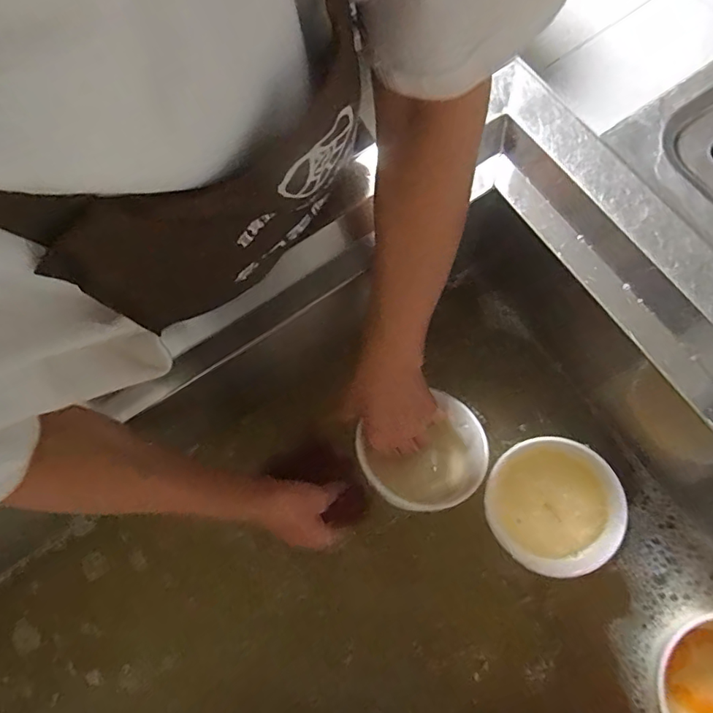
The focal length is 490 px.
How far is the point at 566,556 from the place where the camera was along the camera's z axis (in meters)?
0.465

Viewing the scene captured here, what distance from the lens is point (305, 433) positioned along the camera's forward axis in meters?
0.571

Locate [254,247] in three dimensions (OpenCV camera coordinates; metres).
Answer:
(-0.063, -0.067, 0.301)

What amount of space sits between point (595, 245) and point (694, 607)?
320 mm

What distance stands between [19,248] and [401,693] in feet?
1.544

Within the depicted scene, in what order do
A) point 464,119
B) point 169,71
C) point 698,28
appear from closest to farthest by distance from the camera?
1. point 169,71
2. point 464,119
3. point 698,28

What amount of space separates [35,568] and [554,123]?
657mm

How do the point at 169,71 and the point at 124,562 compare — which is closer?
the point at 169,71

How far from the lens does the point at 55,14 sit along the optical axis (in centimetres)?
11.9

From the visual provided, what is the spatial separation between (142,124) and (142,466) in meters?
0.248

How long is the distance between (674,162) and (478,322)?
0.227m

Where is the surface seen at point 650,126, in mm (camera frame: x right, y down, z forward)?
(275, -215, 456)

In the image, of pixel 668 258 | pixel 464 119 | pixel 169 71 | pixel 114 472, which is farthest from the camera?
pixel 668 258

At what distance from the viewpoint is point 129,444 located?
0.343 m

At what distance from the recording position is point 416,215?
1.051ft

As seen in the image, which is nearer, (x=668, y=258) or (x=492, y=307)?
(x=668, y=258)

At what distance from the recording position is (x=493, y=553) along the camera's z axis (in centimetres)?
46.8

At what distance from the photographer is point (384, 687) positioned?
0.452 m

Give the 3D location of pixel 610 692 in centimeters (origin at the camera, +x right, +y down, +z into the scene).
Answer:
(21.8, 28.8, 41.9)

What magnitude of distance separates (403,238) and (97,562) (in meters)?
0.442

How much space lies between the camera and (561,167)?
0.401 metres

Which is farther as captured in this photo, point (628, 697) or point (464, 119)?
point (628, 697)

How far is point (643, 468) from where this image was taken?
45.2 cm
